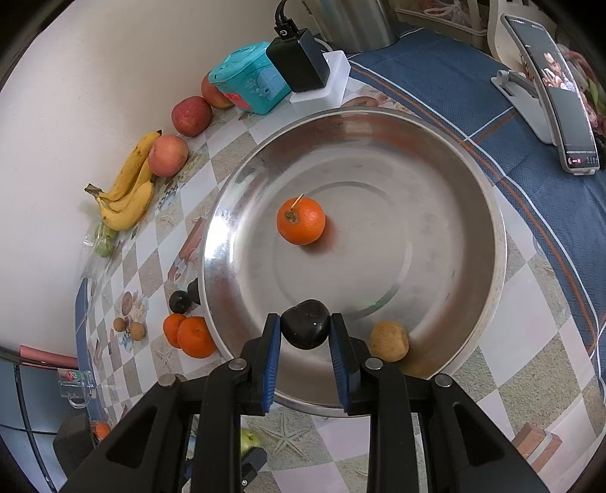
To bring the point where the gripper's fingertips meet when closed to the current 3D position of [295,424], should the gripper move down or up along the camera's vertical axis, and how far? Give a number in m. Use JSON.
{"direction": "down", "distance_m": 0.096}

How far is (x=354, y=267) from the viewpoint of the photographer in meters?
0.169

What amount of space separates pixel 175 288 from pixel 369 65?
0.386 meters

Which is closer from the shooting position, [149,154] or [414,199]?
[414,199]

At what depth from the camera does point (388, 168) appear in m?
0.174

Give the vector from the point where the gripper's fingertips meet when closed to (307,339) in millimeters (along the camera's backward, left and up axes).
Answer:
(21, -2, -2)

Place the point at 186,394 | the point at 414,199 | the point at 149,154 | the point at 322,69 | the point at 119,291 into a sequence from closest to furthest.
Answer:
the point at 186,394
the point at 414,199
the point at 322,69
the point at 149,154
the point at 119,291

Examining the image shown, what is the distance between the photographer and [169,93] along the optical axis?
0.310 m

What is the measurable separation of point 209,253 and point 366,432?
19.9 cm

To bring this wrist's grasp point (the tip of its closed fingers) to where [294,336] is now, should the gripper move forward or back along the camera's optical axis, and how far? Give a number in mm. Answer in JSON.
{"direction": "back", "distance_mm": 19}

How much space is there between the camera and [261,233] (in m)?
0.213

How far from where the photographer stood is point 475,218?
119mm

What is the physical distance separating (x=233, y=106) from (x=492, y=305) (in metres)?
0.424

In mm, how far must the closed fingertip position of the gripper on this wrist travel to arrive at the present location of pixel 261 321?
71

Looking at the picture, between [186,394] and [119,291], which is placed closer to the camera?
[186,394]

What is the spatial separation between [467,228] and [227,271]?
0.199 meters

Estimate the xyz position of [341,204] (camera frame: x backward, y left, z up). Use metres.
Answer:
(-0.187, -0.032, 0.046)

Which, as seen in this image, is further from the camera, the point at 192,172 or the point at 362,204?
the point at 192,172

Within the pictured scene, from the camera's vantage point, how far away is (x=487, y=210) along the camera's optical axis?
106 millimetres

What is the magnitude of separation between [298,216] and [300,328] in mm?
85

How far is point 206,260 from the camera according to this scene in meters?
0.197

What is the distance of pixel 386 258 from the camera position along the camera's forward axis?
16.0 centimetres

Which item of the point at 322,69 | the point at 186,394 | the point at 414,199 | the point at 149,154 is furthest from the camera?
the point at 149,154

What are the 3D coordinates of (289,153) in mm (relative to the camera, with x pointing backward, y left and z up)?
(-205, 12, 102)

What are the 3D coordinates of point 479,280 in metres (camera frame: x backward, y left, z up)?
(-0.109, -0.107, -0.012)

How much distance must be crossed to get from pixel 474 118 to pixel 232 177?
9.79 inches

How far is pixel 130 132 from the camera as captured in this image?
1.081 ft
